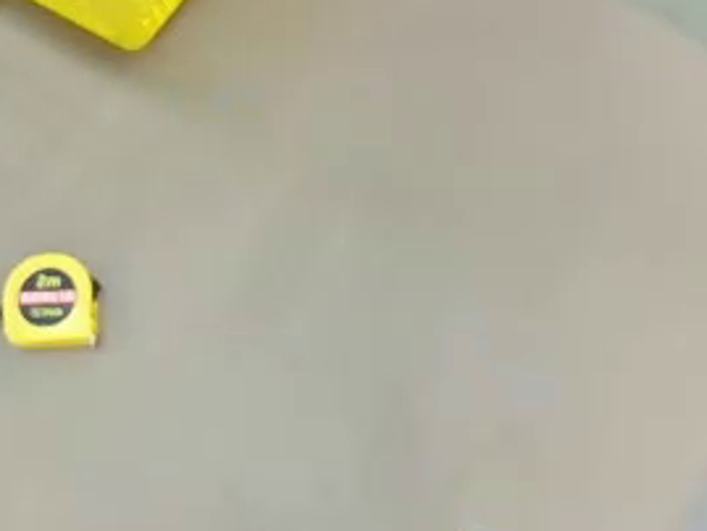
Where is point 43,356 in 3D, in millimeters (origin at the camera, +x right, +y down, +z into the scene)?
(-193, 57, 577)

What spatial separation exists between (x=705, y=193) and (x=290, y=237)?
271mm

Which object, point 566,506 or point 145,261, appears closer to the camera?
point 566,506

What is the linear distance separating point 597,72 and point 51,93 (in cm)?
37.5

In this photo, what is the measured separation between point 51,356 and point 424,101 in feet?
0.954

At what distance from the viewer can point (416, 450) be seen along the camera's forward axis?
1.809ft

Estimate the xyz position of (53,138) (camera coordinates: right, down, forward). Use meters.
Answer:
(-0.202, -0.088, 0.626)

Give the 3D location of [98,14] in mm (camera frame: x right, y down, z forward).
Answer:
(-161, -164, 590)

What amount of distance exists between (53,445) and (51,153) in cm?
19.9

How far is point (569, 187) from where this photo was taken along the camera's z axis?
23.61 inches

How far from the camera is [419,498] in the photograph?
543 millimetres

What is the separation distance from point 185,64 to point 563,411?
33.6cm

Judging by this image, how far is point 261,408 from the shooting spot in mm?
562

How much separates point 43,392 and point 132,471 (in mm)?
77

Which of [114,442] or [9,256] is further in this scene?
[9,256]

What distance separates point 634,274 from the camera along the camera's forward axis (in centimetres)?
58.1

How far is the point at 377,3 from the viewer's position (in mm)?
648

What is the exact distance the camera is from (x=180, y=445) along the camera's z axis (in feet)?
1.824

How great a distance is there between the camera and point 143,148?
62.0cm

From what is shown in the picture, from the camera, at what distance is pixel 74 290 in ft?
1.865
